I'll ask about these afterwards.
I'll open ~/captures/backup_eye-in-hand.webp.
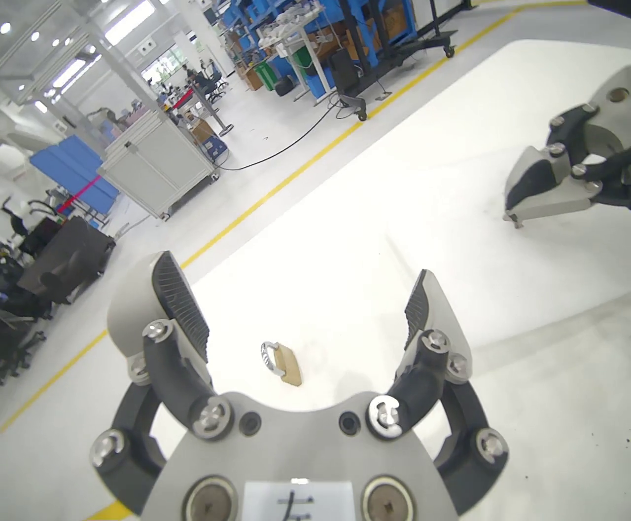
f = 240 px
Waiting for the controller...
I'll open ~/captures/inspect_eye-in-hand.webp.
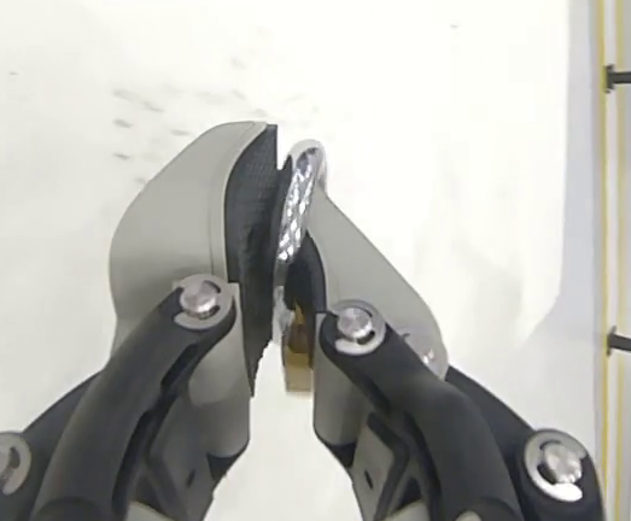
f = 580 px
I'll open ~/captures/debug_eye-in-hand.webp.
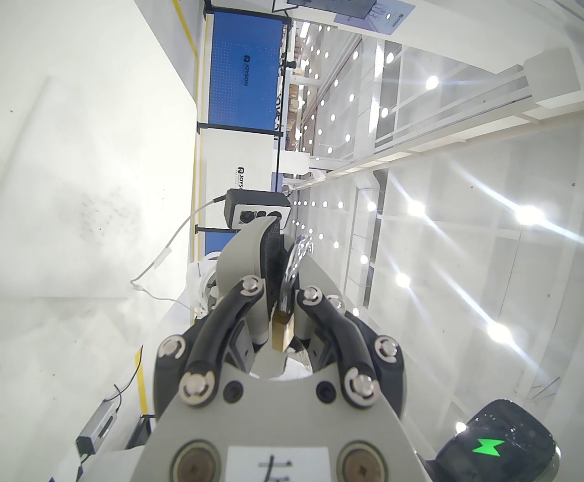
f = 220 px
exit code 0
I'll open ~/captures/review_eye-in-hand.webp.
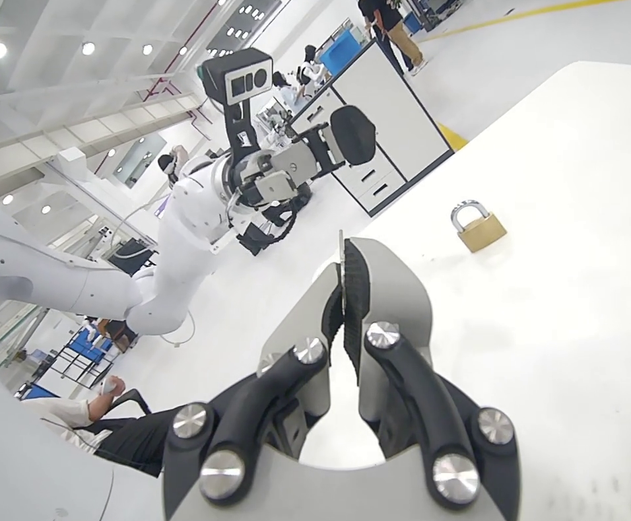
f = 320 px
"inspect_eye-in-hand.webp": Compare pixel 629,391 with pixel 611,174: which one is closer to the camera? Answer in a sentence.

Looking at pixel 629,391 and pixel 611,174, what sits nearer the lens is pixel 611,174.

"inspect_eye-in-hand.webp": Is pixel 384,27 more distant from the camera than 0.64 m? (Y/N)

N

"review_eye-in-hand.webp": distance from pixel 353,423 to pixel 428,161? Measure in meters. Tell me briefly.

Straight-line distance, pixel 353,423 to pixel 428,161: 2.47 m.

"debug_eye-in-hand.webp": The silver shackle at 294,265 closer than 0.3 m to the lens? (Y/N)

Y

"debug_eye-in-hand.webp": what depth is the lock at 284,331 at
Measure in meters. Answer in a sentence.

The lock at 284,331 lies at roughly 0.13 m from the camera.

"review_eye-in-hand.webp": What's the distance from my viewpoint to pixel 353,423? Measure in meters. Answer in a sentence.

Measured from the camera, pixel 353,423 is 0.34 m away.

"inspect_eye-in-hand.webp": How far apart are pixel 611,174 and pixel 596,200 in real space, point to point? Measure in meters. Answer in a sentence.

The direct distance between pixel 611,174 and pixel 596,200 works out to 0.19 m.

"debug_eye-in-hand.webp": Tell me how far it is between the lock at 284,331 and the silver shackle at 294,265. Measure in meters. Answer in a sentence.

The actual distance between the lock at 284,331 and the silver shackle at 294,265 is close to 0.04 m.

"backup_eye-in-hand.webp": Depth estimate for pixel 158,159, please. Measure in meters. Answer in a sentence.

Pixel 158,159 appears at a camera distance of 2.63 m.

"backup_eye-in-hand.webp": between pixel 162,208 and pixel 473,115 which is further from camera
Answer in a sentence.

Comparing pixel 162,208 with pixel 473,115, the object at greater depth is pixel 162,208.

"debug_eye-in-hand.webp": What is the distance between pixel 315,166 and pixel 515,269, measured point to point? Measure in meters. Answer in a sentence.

Measured point to point, pixel 315,166 and pixel 515,269 are 4.71 m apart.

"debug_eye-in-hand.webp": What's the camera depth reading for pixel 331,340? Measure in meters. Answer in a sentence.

The distance from the camera to pixel 331,340 is 0.08 m.

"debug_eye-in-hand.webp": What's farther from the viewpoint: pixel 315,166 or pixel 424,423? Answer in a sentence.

Ranking pixel 315,166 and pixel 424,423 by depth, the farther comes out as pixel 315,166.

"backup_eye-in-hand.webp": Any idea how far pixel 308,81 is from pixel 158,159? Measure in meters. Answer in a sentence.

Measured point to point, pixel 308,81 and pixel 158,159 are 1.97 m apart.

